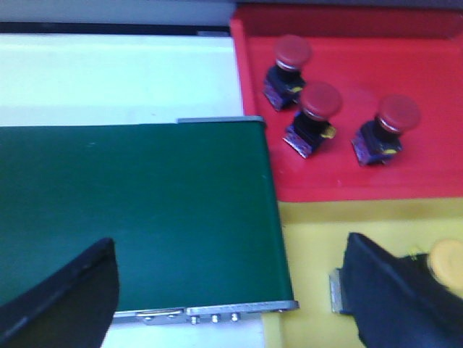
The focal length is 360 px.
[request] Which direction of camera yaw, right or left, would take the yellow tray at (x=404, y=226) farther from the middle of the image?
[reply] Left.
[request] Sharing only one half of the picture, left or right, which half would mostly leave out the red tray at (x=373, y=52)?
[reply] Left.
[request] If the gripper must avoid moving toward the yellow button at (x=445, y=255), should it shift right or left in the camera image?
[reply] Left.
